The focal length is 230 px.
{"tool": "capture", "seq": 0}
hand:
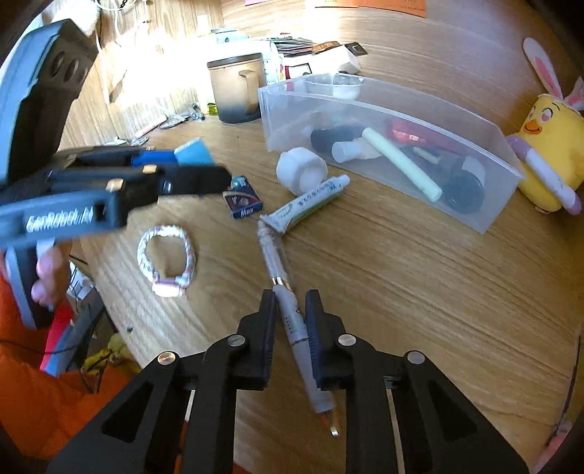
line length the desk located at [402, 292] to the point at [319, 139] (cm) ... 15.7
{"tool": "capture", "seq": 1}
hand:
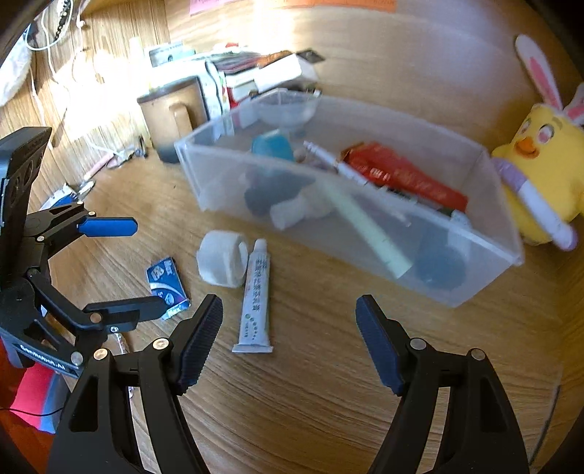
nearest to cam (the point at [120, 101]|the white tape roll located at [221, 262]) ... white tape roll located at [221, 262]
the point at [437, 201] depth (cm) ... 16.0
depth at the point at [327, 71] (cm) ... 27.5
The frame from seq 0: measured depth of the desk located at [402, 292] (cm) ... 12.8
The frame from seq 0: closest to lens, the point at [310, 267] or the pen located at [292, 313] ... pen located at [292, 313]
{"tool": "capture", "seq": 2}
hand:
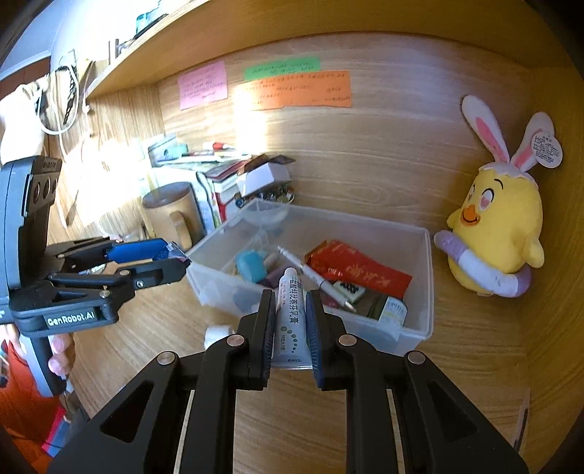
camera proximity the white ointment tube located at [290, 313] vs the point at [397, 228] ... white ointment tube located at [290, 313]
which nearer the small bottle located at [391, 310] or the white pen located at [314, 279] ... small bottle
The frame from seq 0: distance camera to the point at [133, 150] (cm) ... 12.3
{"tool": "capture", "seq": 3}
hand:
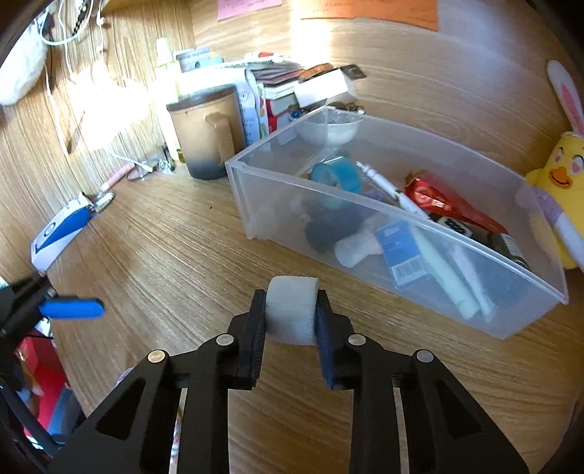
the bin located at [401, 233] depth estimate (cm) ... 10.9
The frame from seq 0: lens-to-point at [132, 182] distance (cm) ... 7.9
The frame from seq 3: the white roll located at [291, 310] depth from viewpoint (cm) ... 10.3
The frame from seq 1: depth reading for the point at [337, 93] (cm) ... 29.8
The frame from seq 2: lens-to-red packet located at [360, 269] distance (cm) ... 26.2
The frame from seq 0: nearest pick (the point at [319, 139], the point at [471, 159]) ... point at [471, 159]
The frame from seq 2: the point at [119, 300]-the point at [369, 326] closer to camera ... point at [119, 300]
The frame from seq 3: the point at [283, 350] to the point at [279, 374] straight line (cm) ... 1.6
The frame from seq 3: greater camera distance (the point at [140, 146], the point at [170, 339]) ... point at [140, 146]
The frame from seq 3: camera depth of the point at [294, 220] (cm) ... 15.4
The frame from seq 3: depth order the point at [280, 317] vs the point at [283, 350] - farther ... point at [283, 350]
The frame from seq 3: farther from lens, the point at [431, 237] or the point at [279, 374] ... point at [279, 374]
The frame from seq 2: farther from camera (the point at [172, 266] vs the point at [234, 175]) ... point at [234, 175]
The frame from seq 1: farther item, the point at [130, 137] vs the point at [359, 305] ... point at [130, 137]
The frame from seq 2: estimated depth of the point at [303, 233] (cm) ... 33.5
